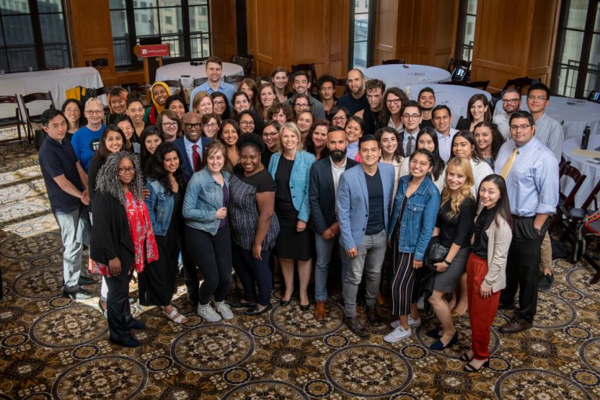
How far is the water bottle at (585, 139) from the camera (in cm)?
725.8
